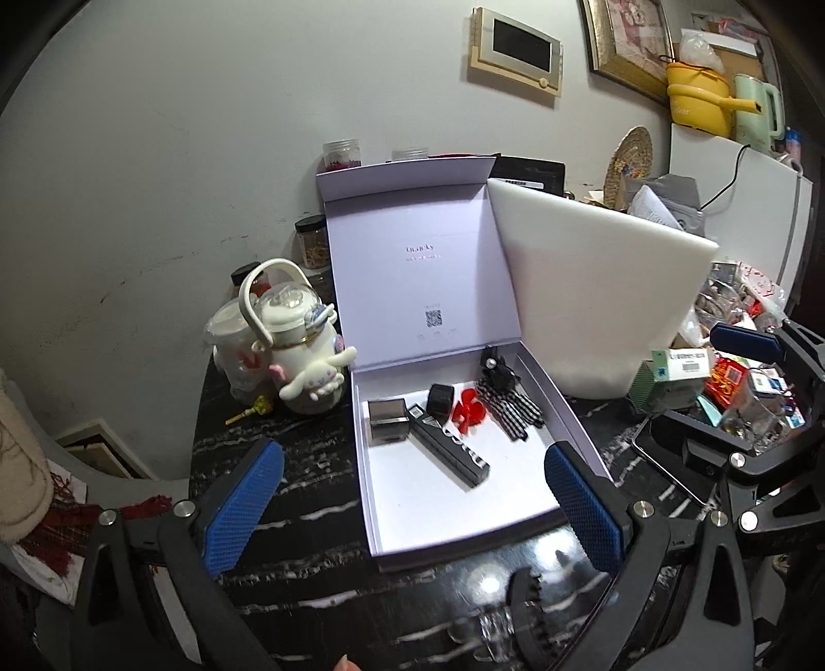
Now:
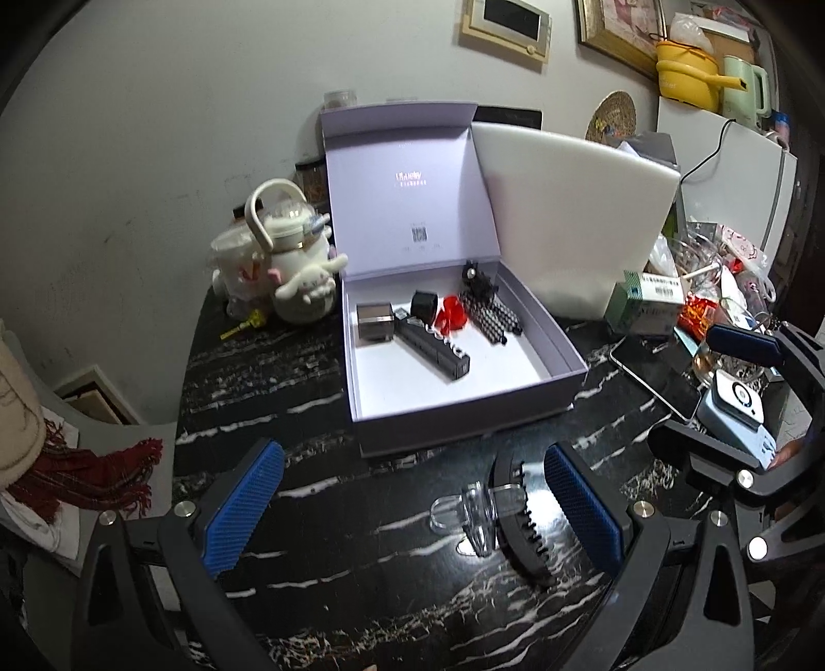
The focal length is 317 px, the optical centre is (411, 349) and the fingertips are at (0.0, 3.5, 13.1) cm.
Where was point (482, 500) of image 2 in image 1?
[499, 616]
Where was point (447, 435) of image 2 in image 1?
[466, 549]
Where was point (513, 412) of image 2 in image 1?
[534, 523]
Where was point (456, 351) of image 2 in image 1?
[475, 460]
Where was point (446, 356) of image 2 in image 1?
[465, 465]
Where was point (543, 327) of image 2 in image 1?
[566, 424]
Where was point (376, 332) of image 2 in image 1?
[390, 433]
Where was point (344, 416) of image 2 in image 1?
[359, 528]
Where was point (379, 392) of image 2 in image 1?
[395, 501]
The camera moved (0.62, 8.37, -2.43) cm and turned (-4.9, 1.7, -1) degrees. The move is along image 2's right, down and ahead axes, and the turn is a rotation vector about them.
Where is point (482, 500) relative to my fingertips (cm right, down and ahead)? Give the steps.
Same point in image 1: (499, 616)
Lens distortion: too large to triangulate
Depth: about 22.3 cm
Right of the camera: about 5.6 cm
Down from the camera: about 11.8 cm
Offset = (right, down, depth) - fingertips = (5.6, 11.8, 22.3) - (0.0, 3.5, 13.1) = (5.6, 8.3, 9.2) cm
Would closing now pinch that exact spot? no
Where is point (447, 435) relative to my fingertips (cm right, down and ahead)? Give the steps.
Same point in image 1: (466, 549)
Lens distortion: too large to triangulate
Depth: about 28.4 cm
Right of the camera: about 3.3 cm
Down from the camera: about 7.9 cm
Offset = (right, down, depth) - fingertips = (3.3, 7.9, 28.4) - (0.0, 3.5, 13.1) = (3.3, 4.4, 15.3) cm
Would closing now pinch that exact spot? no
